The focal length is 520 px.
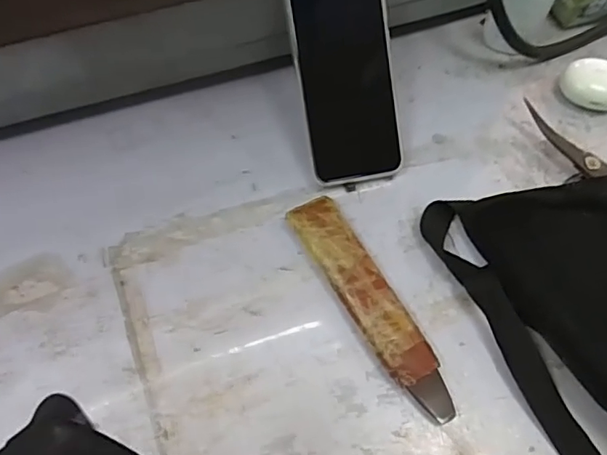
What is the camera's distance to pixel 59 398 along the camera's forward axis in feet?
0.601

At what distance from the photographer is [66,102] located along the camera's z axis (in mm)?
428

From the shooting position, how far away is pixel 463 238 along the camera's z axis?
1.360 ft

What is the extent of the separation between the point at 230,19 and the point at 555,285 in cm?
31.9

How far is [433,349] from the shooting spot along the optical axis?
0.369 meters

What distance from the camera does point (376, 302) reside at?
370mm

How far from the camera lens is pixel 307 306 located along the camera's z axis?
0.385 metres

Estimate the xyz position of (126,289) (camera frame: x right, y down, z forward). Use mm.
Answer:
(-133, 48, 389)

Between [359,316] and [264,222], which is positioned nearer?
[359,316]

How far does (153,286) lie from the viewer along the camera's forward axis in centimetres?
39.0

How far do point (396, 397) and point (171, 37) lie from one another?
0.325 m

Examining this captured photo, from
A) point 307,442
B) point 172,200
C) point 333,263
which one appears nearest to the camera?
point 307,442

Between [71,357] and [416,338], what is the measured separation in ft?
0.804

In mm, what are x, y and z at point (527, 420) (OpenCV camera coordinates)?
(153, 133, 346)

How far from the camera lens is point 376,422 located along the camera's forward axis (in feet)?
1.132

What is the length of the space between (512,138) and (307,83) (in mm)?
186

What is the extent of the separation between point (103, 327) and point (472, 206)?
29.0cm

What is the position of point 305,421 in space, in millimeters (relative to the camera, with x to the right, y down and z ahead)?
(1, 133, 344)

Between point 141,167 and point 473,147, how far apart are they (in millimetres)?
284

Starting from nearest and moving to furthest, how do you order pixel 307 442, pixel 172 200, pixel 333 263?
pixel 307 442 < pixel 333 263 < pixel 172 200

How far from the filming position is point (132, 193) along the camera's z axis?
0.432 meters

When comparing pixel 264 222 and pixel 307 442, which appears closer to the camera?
pixel 307 442

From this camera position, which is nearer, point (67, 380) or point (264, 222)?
point (67, 380)
